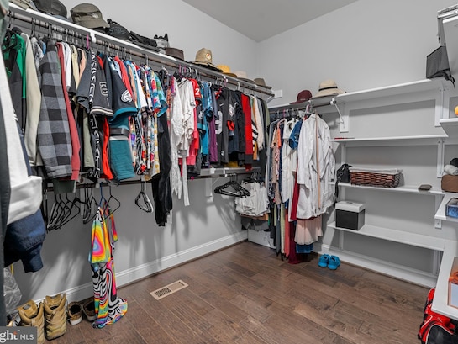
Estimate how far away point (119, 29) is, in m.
1.79
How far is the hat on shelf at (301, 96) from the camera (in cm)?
274.9
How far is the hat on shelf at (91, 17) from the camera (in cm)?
170.9
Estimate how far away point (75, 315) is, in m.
1.74
